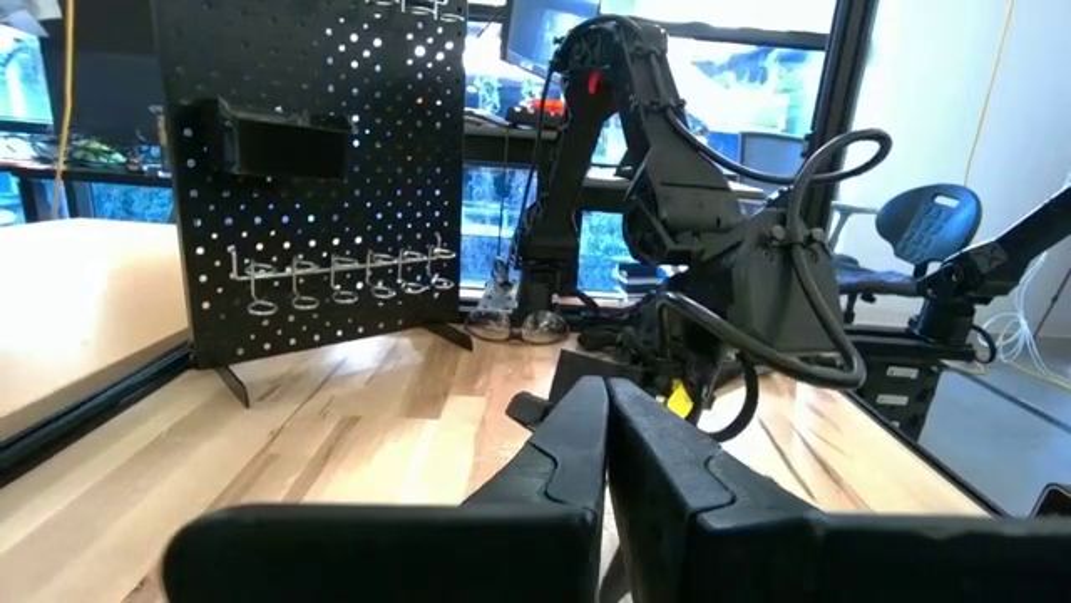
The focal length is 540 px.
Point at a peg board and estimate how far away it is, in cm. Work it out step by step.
Location: (355, 59)
Endpoints: (174, 184), (461, 184)
Apparent span = 461 - 174 = 287 px
True span ≈ 28.3 cm
Depth = focal length · true span / apparent span = 540 · 28.3 / 287 = 53.2 cm
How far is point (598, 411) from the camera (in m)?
0.09
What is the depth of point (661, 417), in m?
0.08
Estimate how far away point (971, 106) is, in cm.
277.6
